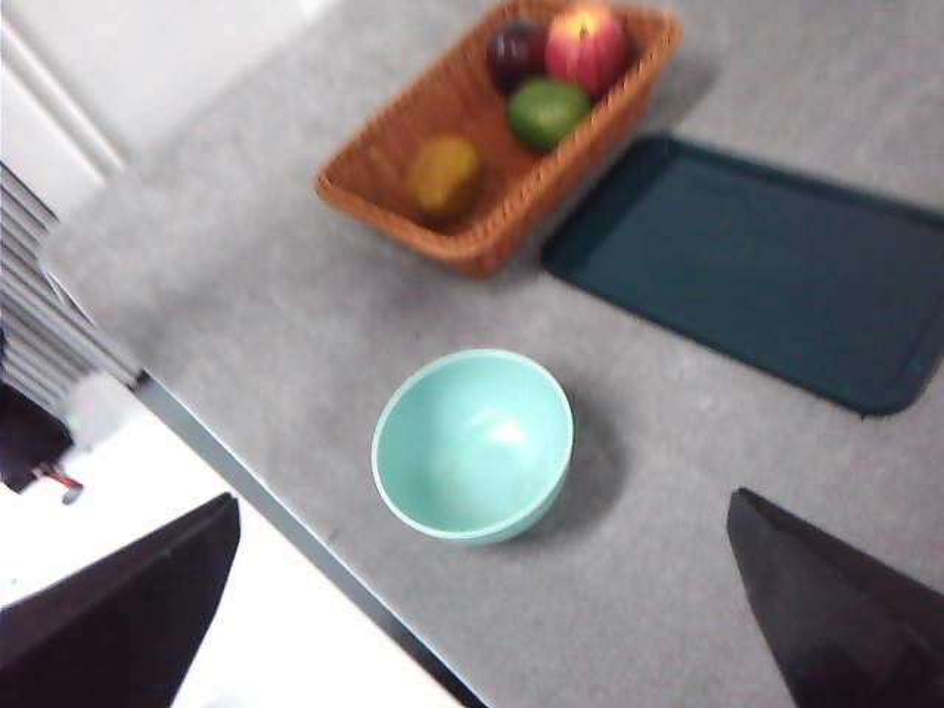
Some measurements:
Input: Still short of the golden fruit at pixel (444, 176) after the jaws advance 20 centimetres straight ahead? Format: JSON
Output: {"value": true}
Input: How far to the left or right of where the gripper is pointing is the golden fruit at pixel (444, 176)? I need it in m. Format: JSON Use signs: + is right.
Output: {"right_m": -0.031}
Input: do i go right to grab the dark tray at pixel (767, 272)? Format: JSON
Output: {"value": true}
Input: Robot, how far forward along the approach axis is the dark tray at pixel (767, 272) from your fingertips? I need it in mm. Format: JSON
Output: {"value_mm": 340}
